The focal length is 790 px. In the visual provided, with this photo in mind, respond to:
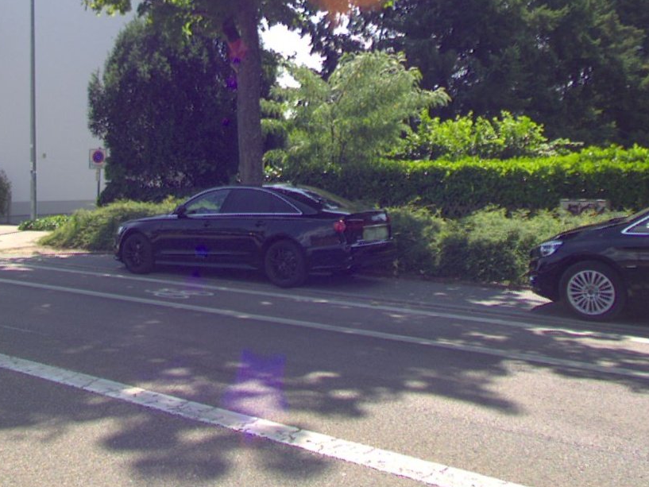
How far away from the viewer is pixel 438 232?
1349 cm

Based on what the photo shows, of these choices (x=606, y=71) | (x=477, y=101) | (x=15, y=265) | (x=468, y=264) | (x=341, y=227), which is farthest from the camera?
(x=606, y=71)

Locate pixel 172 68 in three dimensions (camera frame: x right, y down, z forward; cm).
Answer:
(-403, -452, 2055)

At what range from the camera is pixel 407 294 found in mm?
11057

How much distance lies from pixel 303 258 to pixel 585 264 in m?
3.64

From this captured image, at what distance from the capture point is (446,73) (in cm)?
3076

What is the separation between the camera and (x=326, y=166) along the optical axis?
19.4 meters

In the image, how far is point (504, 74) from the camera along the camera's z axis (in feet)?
96.7

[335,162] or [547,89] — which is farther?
[547,89]

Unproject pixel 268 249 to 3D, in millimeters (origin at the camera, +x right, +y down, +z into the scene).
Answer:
(-823, 74, 11495)

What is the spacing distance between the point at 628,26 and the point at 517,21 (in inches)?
671

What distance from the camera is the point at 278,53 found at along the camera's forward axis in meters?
17.1

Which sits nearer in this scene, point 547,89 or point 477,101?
point 477,101

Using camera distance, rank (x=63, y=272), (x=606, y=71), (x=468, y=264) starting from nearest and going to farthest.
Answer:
(x=468, y=264) < (x=63, y=272) < (x=606, y=71)

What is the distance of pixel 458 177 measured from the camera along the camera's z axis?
1705 cm

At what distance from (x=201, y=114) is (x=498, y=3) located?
1470 cm

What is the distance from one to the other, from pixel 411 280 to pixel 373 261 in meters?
1.31

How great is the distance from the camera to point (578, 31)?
120ft

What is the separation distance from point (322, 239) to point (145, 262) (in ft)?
10.9

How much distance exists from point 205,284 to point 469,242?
408 centimetres

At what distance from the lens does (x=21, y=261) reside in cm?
1493

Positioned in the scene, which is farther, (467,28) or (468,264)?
(467,28)

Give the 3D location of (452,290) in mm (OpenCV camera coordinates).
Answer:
(1733, 611, 11545)
